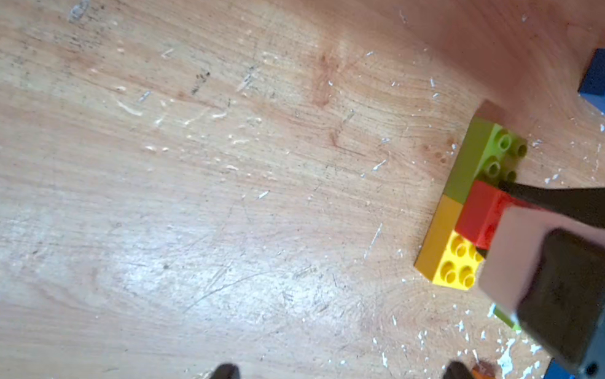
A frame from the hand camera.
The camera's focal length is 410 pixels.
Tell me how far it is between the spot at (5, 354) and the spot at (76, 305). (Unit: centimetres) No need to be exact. 3 centimetres.
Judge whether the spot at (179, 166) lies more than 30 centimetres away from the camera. No.
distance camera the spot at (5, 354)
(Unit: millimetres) 193 millimetres.
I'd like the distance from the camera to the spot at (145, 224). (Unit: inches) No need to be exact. 8 inches.
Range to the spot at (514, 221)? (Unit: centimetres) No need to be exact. 15 centimetres.
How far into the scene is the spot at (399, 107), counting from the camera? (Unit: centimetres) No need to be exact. 22 centimetres.
